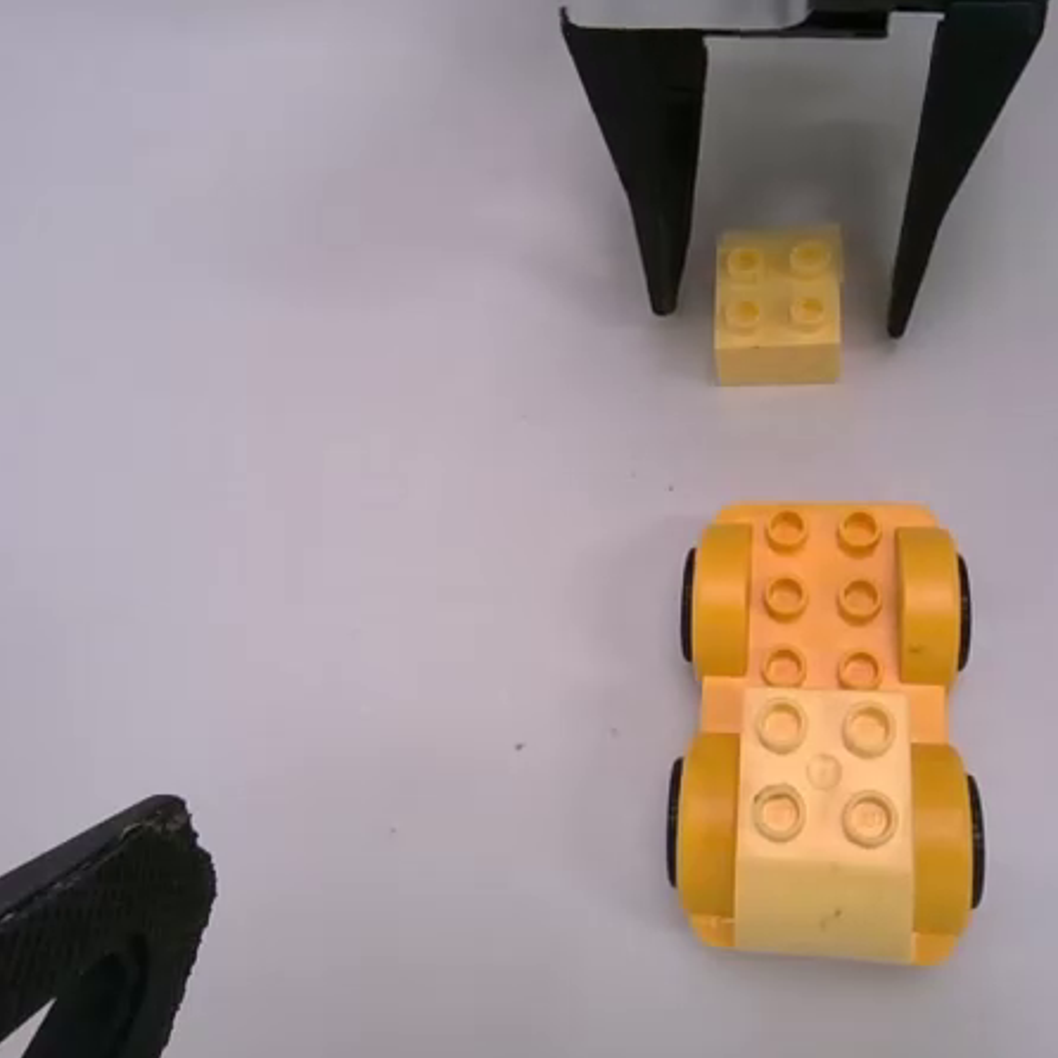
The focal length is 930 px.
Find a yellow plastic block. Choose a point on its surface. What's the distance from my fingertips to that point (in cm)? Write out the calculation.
Where the fingertips would meet: at (651, 855), depth ≈ 9.5 cm
Yellow plastic block: at (776, 278), depth ≈ 24.1 cm
Ahead = object depth - fingertip depth = 24.1 - 9.5 = 14.6 cm
Right of the fingertips ≈ 3.3 cm
Down from the fingertips ≈ -9.7 cm
Distance = √(ahead² + right² + down²) = √(14.6² + 3.3² + (-9.7)²) = 17.8 cm
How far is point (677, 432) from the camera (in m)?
0.248
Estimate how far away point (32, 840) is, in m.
0.228
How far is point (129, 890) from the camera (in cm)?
8.1
